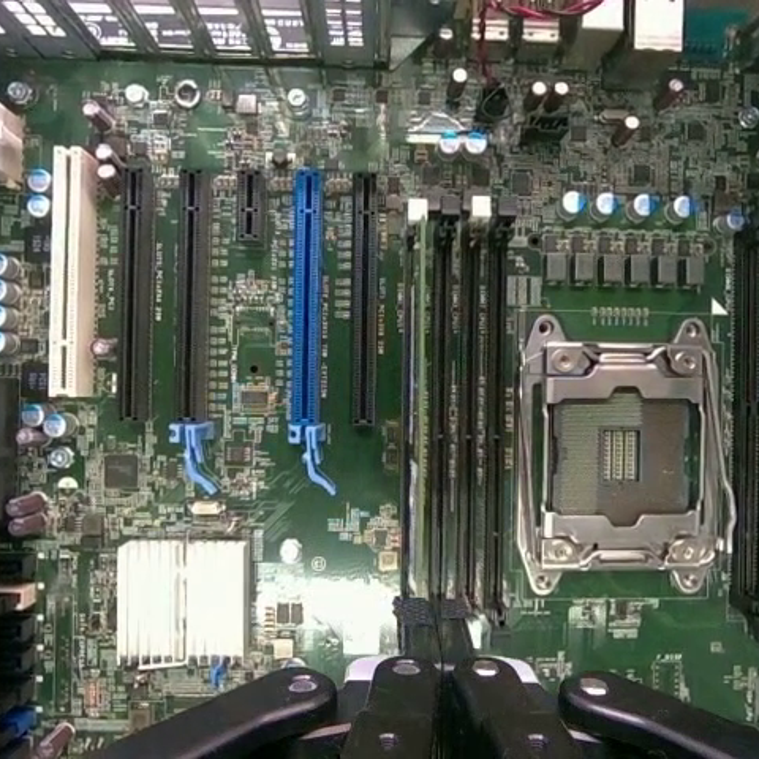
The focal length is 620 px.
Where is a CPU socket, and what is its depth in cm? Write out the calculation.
Position in the image: (622, 462)
Edge pixels: (626, 343), (626, 568)
Size in pixels = 568 − 343 = 225 px
True size ≈ 8.4 cm
Depth = focal length × true size / size in pixels = 620 × 8.4 / 225 = 23.1 cm
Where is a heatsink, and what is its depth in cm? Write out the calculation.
Position in the image: (184, 601)
Edge pixels: (117, 604), (249, 604)
Size in pixels = 249 − 117 = 132 px
True size ≈ 4.6 cm
Depth = focal length × true size / size in pixels = 620 × 4.6 / 132 = 21.6 cm
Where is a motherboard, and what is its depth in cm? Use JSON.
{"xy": [369, 343], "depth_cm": 22.9}
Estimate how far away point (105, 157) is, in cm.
21.7
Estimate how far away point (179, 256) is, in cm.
22.5
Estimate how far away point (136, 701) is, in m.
0.227
